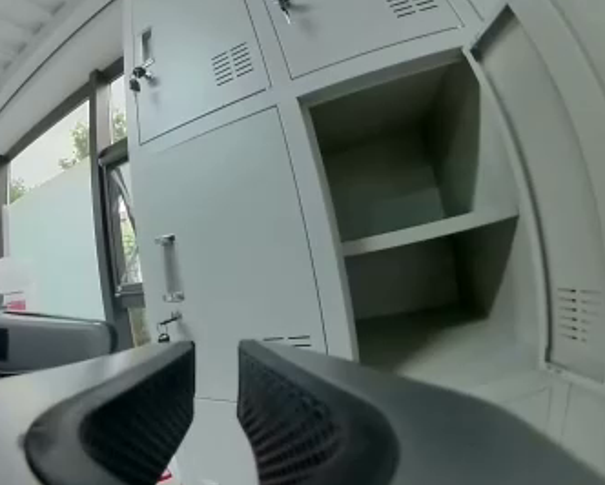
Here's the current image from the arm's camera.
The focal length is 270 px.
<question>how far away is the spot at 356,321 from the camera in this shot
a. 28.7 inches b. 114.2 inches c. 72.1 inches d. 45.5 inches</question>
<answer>a</answer>
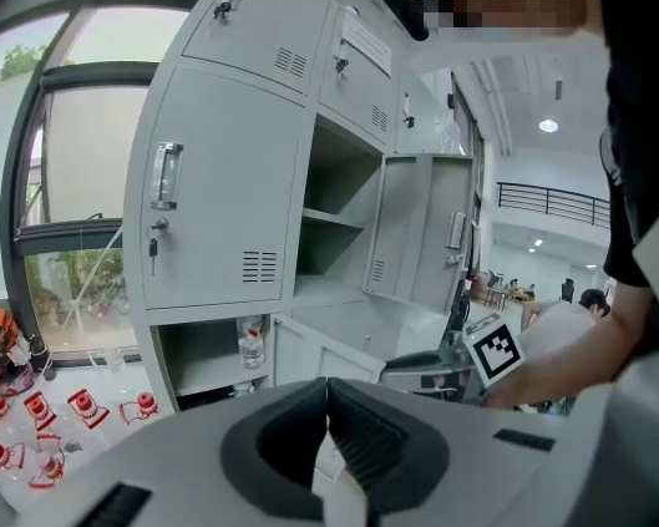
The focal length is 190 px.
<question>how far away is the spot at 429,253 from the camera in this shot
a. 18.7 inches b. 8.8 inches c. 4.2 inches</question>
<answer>a</answer>
